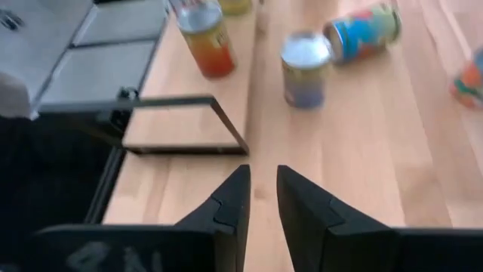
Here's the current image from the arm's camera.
- How far does the blue can @ (359,33) lie from the point of view of this shot? Use cm.
= 38.2
- What 3D move, in the hand's own frame, puts the fingertips on the orange-labelled can @ (200,21)? Use cm.
= 6.7 left, 8.6 up, 27.6 forward
- How far in the gripper's pointing direction does the silver-topped can @ (306,50) lie beyond the fingertips? Use cm.
= 25.7
- Horizontal and vertical move so the jaws point at the silver-topped can @ (306,50)? Use cm.
= 7.8 right, 4.8 up
- Find the gripper displacement, left-right and up-down in the camera view, that aligns it with the blue can @ (359,33). Use cm.
= 17.5 right, 7.2 up
